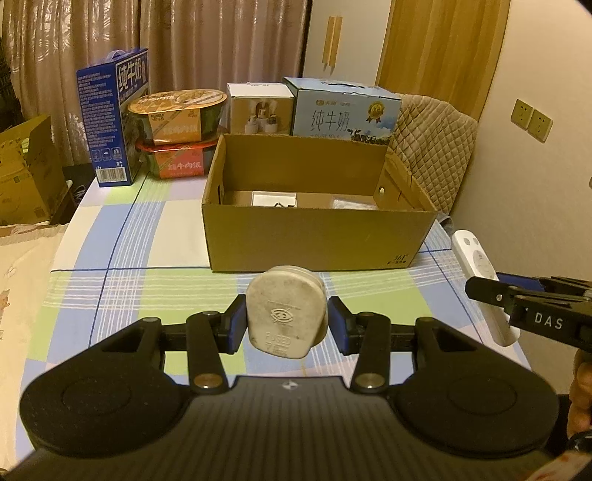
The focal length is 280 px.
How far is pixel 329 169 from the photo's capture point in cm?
53.7

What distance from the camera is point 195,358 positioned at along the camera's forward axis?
0.229 feet

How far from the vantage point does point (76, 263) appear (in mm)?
369

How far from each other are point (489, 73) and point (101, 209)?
4.101 ft

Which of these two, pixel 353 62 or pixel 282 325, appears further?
pixel 353 62

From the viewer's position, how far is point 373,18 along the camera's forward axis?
61.2 cm

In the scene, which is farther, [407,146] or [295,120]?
[407,146]

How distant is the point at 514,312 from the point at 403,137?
747mm

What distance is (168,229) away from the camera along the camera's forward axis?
459 mm

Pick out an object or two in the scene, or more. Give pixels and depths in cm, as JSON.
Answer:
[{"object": "box", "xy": [318, 237], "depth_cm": 37.1}, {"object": "worn white plug", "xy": [287, 315], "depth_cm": 13.4}, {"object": "table", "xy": [93, 229], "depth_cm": 42.8}]

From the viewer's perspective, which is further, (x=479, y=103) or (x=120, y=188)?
(x=479, y=103)

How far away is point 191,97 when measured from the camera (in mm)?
482

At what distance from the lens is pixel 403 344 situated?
0.297ft

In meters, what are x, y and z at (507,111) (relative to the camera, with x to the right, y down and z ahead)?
(0.773, -0.437, 0.673)

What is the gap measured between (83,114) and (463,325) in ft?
2.586

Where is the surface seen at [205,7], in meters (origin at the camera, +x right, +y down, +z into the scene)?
(-0.429, -1.157, 0.995)

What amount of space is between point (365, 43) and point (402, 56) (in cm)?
13.8

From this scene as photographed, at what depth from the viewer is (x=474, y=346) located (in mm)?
67
